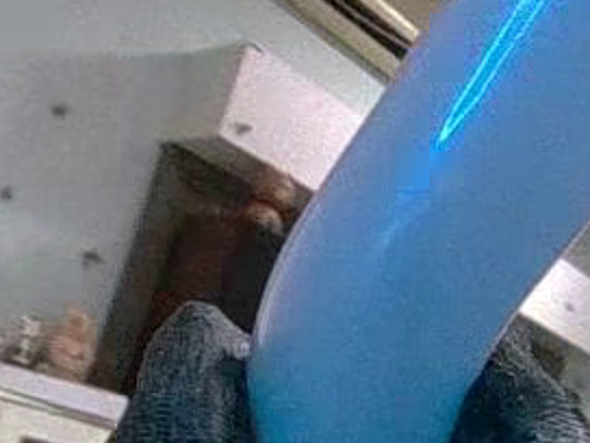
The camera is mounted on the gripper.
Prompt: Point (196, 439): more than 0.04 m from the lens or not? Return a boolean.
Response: True

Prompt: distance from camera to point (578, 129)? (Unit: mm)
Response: Looks like 75 mm.

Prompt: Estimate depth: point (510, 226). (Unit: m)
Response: It's roughly 0.07 m from the lens.

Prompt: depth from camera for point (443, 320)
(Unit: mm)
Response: The camera is 74 mm from point (443, 320).

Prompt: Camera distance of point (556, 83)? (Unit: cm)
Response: About 7 cm.

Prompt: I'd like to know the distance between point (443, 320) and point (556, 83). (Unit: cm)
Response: Close to 2 cm.

